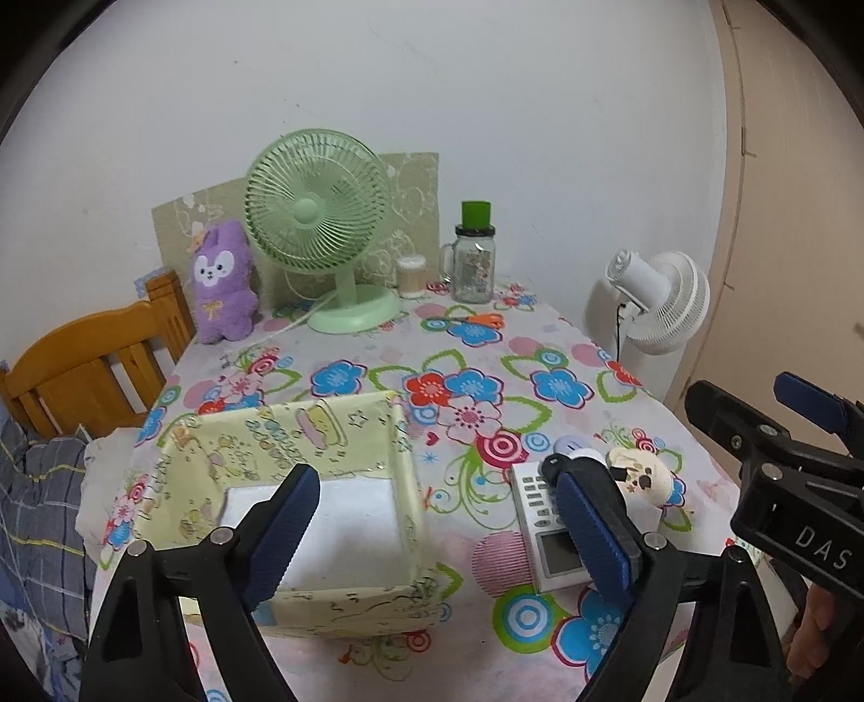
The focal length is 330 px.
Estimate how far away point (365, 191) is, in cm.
37.2
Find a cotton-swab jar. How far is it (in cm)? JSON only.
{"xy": [412, 277], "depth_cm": 60.8}
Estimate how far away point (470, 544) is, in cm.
24.3
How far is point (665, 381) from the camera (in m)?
1.22
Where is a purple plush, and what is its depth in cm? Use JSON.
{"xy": [222, 281], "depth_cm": 47.6}
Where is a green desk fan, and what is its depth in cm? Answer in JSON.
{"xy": [319, 227], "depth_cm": 38.3}
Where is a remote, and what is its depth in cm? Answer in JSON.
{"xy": [546, 524], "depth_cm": 23.2}
